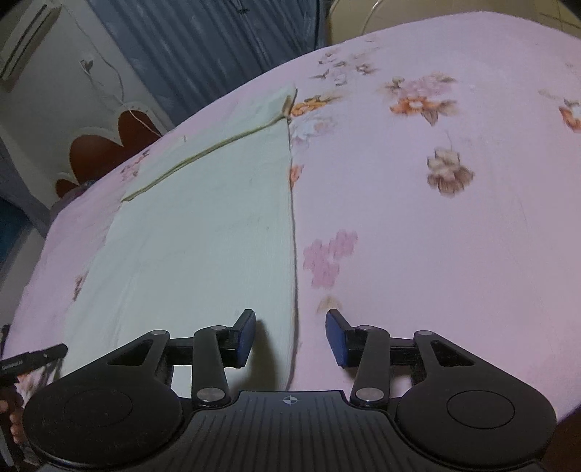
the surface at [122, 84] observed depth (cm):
139.4
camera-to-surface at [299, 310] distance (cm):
17.1
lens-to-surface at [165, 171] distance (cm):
46.3
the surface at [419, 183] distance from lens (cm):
19.0
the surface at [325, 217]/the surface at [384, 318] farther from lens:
surface at [325, 217]
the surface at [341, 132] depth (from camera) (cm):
28.1
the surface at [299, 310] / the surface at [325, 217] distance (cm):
7.9
